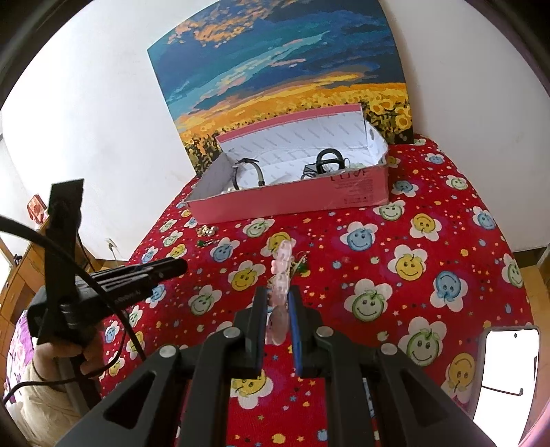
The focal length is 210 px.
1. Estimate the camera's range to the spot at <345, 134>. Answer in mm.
315 millimetres.
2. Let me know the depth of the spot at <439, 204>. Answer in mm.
188 millimetres.
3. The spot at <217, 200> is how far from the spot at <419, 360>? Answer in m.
0.277 metres.
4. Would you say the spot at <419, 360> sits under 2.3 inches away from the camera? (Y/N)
N.
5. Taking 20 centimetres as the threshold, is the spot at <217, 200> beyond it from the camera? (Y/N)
Y.
